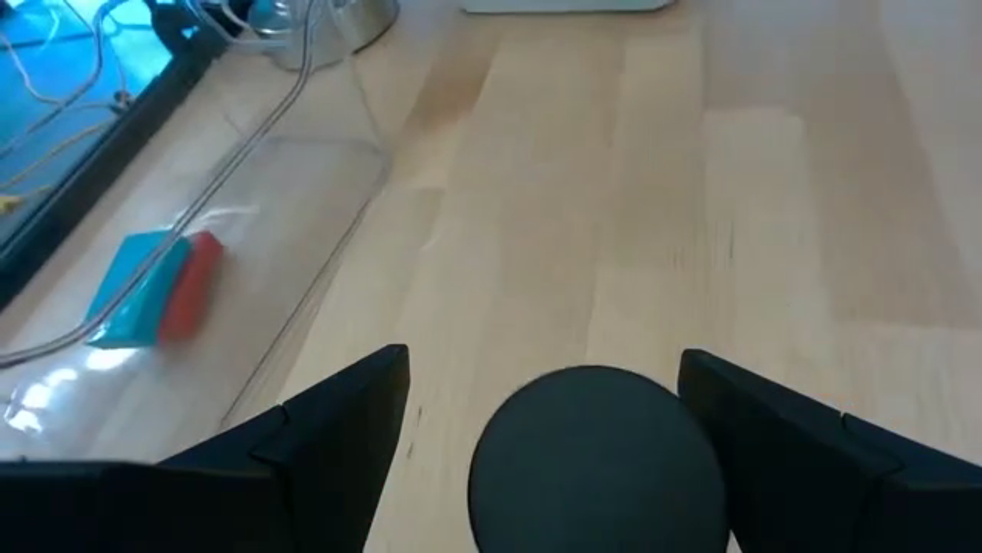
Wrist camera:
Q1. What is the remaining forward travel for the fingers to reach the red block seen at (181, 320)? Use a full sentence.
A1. The axial distance from the jaws to the red block seen at (181, 320) is 14.4cm.

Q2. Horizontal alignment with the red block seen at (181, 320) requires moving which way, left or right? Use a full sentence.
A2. To grasp the red block seen at (181, 320), the jaws have to slide left.

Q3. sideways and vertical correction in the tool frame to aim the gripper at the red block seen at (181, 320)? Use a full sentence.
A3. It's 17.9cm to the left and 5.4cm down in the gripper's frame.

